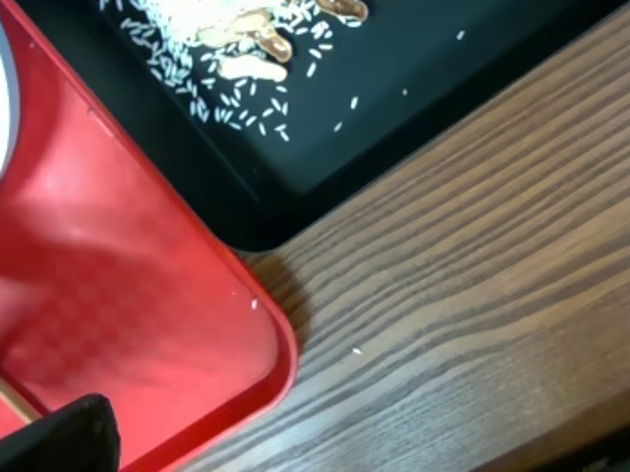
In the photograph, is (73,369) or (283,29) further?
(73,369)

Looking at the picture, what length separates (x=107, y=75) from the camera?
0.300 meters

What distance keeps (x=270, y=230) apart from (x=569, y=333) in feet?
0.563

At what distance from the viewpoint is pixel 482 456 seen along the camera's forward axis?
352 mm

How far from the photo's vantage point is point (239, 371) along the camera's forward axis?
363 millimetres

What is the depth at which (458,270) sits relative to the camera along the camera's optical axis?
311 mm

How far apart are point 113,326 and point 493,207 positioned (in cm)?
23.4

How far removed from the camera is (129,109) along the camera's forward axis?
301 mm

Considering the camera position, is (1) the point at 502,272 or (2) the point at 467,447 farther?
(2) the point at 467,447

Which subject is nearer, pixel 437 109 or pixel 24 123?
pixel 437 109

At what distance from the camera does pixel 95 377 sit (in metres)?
0.389

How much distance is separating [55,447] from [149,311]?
0.283 m

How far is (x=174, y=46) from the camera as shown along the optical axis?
298mm

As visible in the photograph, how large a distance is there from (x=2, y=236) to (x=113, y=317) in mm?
77

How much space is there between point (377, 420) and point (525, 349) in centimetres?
10.1

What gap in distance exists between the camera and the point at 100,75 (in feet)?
0.979

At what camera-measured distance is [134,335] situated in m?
0.370

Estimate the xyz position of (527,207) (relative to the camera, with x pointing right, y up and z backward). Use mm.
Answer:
(109, 15, -290)

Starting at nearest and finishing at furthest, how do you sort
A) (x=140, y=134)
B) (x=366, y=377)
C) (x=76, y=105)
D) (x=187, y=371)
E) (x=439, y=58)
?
(x=439, y=58)
(x=140, y=134)
(x=76, y=105)
(x=366, y=377)
(x=187, y=371)

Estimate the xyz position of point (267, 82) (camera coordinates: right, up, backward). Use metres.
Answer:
(-0.023, 0.076, -0.294)

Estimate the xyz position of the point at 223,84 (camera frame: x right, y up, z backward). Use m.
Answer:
(-0.045, 0.076, -0.299)

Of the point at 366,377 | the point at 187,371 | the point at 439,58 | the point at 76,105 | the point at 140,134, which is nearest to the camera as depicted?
the point at 439,58

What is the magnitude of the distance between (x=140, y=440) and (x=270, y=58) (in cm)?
26.1
